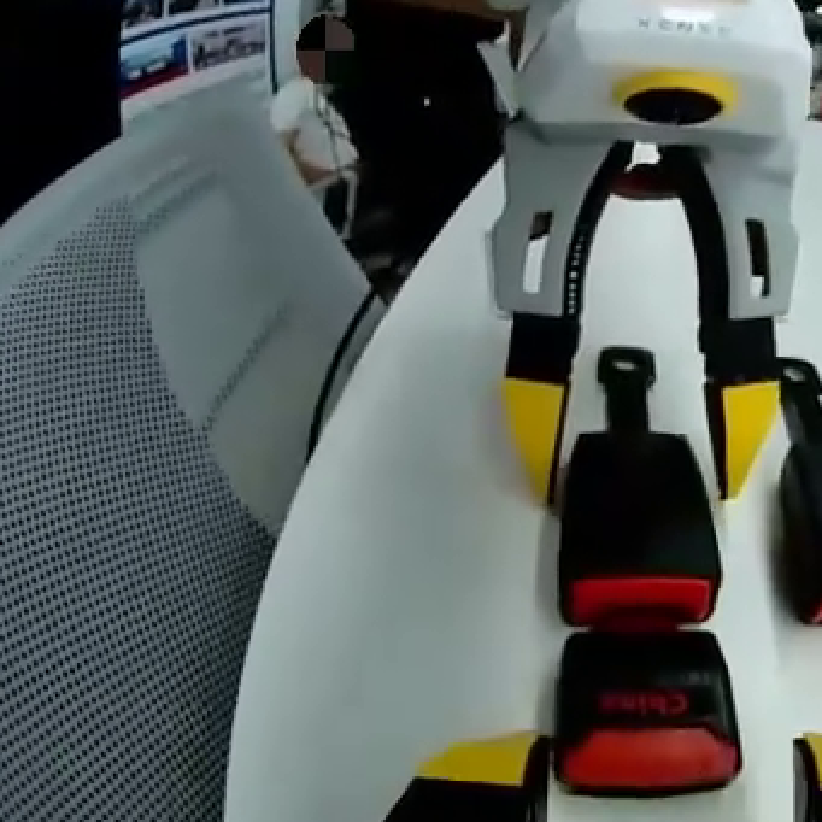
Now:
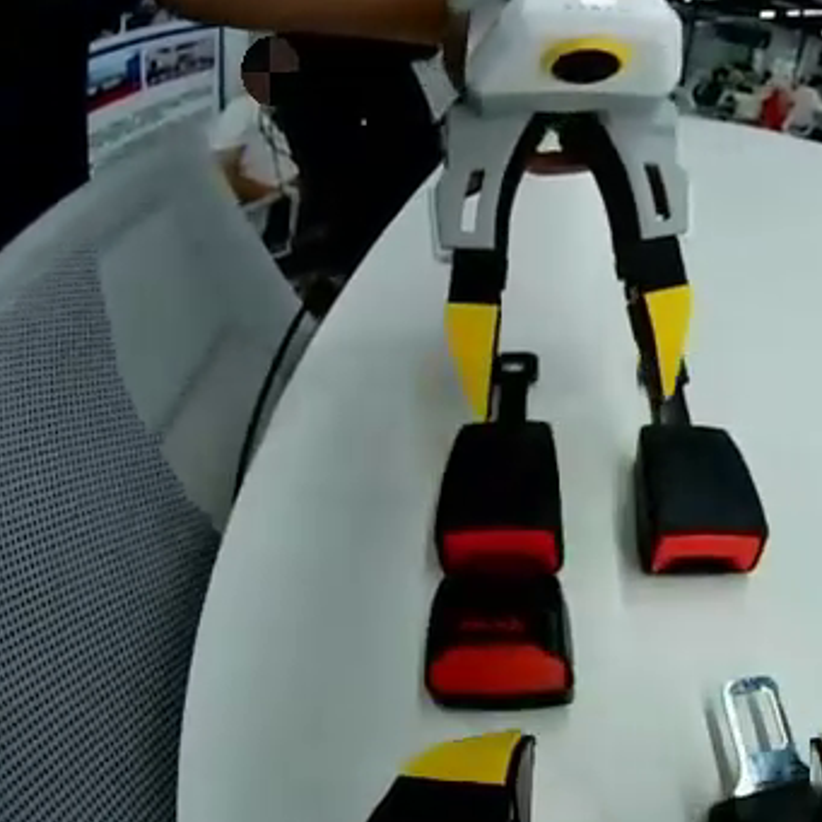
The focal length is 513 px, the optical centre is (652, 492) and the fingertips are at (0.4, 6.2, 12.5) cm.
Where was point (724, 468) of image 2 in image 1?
out of view
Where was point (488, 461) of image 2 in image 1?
[612, 485]
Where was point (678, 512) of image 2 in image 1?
out of view
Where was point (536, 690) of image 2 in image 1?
[700, 780]
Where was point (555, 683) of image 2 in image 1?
[722, 771]
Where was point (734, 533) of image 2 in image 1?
out of view
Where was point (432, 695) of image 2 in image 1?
[569, 784]
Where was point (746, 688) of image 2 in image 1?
out of view
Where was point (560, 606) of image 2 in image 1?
[723, 673]
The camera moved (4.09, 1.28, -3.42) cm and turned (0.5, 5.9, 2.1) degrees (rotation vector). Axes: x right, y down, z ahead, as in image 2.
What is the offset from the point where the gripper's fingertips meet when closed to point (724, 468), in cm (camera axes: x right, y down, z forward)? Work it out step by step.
Same point in image 1: out of view, so can't triangulate
Depth ≈ 22.5 cm
Right of the camera = (x − centre x) × depth / focal length = (724 − 652) × 22.5 / 513 = 3.2 cm
Down from the camera = (y − centre y) × depth / focal length = (468 − 492) × 22.5 / 513 = -1.1 cm
Offset = (right, down, depth) − fingertips = (3.2, -1.1, 22.5) − (0.4, 6.2, 12.5) = (2.8, -7.3, 10.0) cm
Between the fingers? no
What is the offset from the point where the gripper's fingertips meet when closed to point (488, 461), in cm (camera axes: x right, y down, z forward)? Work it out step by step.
Same point in image 1: (612, 485)
Lens distortion: too large to triangulate
Depth ≈ 20.8 cm
Right of the camera ≈ -6.9 cm
Down from the camera ≈ -1.3 cm
Offset = (right, down, depth) − fingertips = (-6.9, -1.3, 20.8) − (0.4, 6.2, 12.5) = (-7.3, -7.5, 8.3) cm
Between the fingers? no
